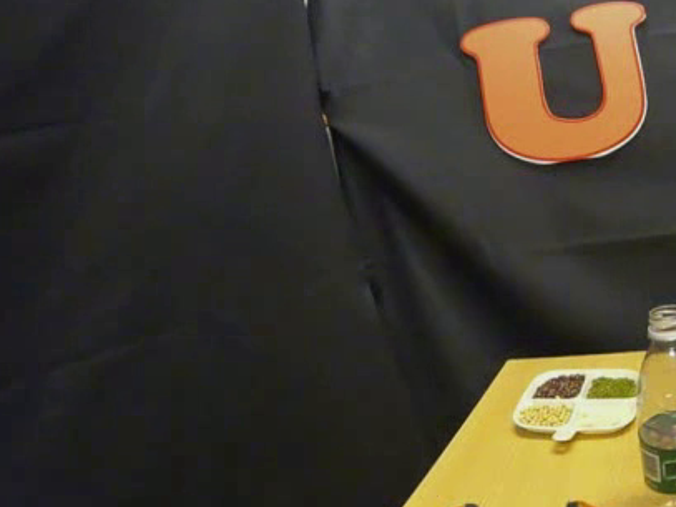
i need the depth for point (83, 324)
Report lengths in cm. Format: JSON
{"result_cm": 67}
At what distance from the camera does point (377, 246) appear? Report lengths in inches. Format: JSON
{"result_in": 36}
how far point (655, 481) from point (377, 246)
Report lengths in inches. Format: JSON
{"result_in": 26}
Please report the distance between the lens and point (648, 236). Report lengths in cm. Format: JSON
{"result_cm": 71}
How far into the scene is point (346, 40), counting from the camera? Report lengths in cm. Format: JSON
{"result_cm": 87}
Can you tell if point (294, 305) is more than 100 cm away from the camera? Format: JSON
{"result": false}
